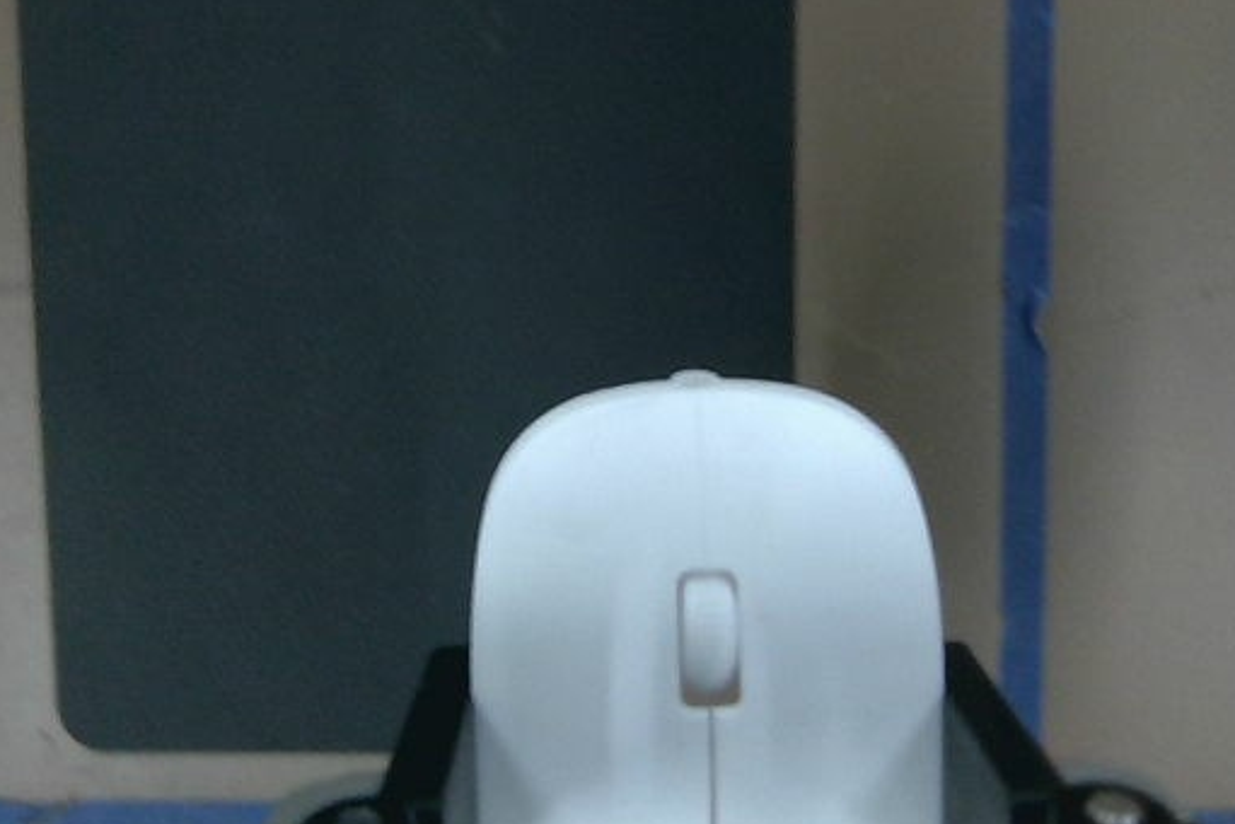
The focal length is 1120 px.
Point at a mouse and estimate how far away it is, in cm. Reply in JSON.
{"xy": [709, 617], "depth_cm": 13.3}
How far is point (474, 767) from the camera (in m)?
0.139
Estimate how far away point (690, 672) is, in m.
0.132
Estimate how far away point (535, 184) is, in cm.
23.7
